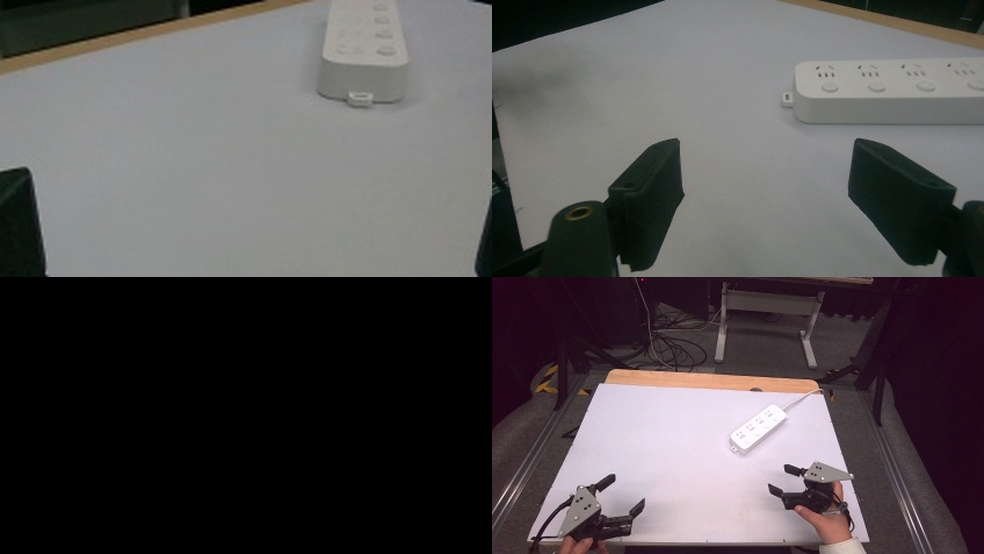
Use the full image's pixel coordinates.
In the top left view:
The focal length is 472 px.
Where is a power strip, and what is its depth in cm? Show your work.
Position in the image: (367, 50)
Edges: (324, 42), (406, 48)
Size in pixels = √((406 − 324)² + (48 − 42)²) = 82 px
Actual size ≈ 6.8 cm
Depth = focal length × actual size ÷ size in pixels = 472 × 6.8 ÷ 82 = 39.1 cm
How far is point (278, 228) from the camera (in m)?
0.266
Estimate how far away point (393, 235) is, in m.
0.259
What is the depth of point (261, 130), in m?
0.356
